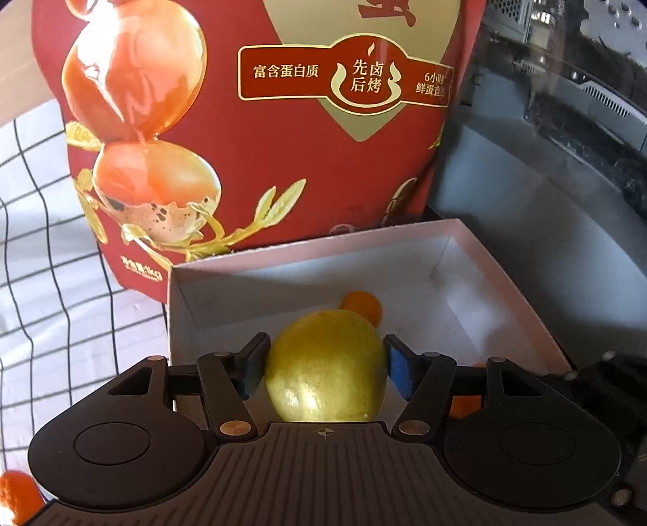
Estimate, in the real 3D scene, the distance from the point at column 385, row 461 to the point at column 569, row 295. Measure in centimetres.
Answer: 19.1 cm.
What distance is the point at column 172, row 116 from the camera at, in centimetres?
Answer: 11.4 cm.
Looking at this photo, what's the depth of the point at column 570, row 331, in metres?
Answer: 0.160 m.
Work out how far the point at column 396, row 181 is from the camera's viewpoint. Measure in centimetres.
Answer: 17.3 cm.
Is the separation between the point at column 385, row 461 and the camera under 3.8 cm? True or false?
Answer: False.
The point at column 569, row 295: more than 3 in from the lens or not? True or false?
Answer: True.
